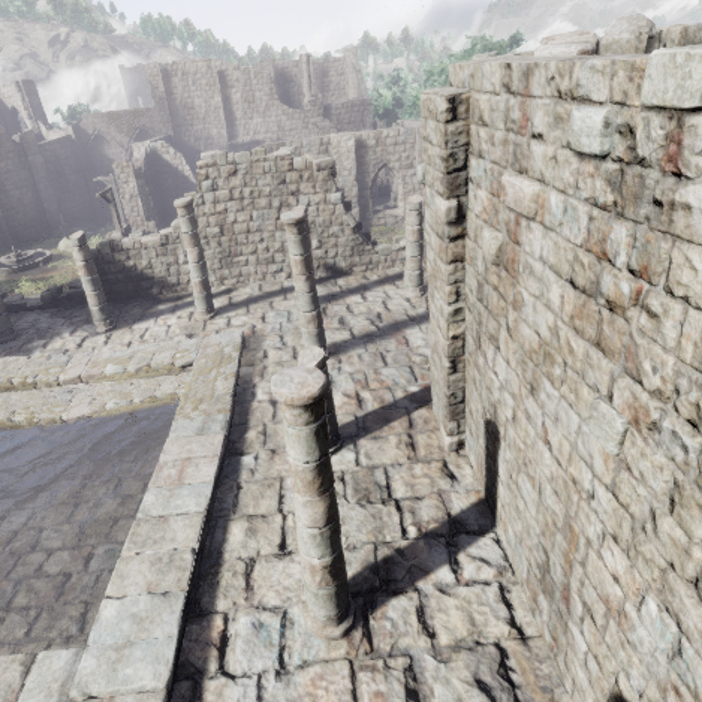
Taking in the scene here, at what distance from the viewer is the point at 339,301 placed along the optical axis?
1623 cm

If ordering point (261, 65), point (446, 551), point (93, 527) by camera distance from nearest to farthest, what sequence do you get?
point (446, 551) < point (93, 527) < point (261, 65)

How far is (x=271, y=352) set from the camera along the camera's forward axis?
44.2 ft

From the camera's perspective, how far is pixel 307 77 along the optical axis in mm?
49517

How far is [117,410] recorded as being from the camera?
12093 mm

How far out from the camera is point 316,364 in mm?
8899

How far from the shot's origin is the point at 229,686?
21.2 ft

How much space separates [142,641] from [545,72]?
8.35m

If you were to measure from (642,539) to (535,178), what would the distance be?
359 cm

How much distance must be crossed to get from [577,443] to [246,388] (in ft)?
27.5

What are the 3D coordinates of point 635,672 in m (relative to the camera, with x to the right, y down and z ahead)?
(2.56, 2.89, 4.89)

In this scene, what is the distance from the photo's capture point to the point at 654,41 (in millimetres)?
6742

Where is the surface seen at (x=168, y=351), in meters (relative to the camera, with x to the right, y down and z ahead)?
(-5.26, -0.04, 13.41)

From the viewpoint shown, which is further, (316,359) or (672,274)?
(316,359)

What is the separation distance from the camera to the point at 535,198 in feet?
17.0

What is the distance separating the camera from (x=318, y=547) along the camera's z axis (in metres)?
6.13

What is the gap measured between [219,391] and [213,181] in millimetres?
8501

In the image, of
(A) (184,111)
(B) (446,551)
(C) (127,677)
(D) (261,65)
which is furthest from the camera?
(D) (261,65)

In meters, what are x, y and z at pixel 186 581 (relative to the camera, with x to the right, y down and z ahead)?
(-2.48, 3.39, 7.32)

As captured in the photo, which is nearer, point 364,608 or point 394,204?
point 364,608

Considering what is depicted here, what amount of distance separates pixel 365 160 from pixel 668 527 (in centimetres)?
2689

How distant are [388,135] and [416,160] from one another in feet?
7.48

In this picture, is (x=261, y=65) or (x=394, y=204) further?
(x=261, y=65)
